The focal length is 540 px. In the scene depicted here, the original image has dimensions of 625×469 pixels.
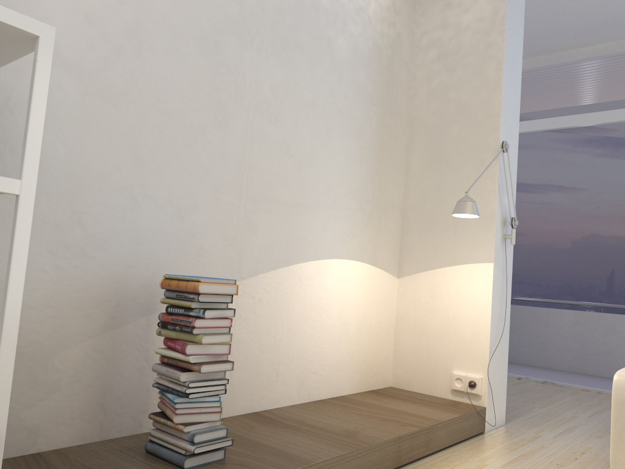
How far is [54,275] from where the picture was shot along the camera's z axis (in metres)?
2.05

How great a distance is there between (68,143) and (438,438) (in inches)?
92.7

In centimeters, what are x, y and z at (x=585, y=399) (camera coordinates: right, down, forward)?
(249, 151, 494)

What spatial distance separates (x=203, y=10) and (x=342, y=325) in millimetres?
2005

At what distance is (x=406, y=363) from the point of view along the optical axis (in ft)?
12.7

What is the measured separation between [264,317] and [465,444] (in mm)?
1405

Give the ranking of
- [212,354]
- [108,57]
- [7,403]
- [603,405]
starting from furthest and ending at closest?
[603,405]
[108,57]
[212,354]
[7,403]

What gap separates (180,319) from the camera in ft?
6.80

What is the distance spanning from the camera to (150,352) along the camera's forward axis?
2377 millimetres

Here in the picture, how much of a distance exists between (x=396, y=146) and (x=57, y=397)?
277 cm

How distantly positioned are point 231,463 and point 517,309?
580 centimetres

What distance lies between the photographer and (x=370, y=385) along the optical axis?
3.71 meters

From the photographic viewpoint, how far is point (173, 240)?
2.46 metres

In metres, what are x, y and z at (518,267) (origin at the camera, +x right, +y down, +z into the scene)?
(3.77, 0.61, 9.91)

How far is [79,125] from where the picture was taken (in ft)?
6.97

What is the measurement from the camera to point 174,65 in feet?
8.08

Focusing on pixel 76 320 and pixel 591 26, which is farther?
pixel 591 26

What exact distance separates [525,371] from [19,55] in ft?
19.8

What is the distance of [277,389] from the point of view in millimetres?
3000

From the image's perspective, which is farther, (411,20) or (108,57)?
(411,20)

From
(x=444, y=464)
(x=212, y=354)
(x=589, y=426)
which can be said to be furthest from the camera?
(x=589, y=426)

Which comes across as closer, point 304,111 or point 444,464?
point 444,464

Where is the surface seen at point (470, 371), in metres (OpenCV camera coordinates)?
(1.04, 0.90, 3.56)
